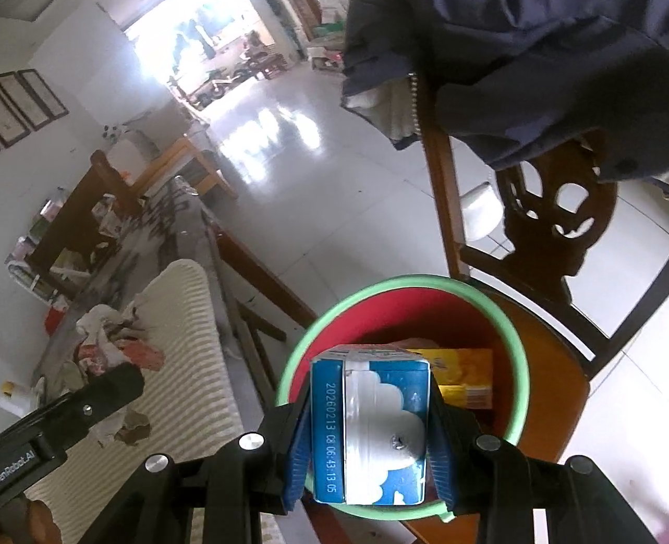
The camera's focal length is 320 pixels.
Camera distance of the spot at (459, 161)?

54.4 inches.

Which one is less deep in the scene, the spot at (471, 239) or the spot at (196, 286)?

The spot at (196, 286).

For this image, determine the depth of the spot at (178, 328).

13.4 inches.

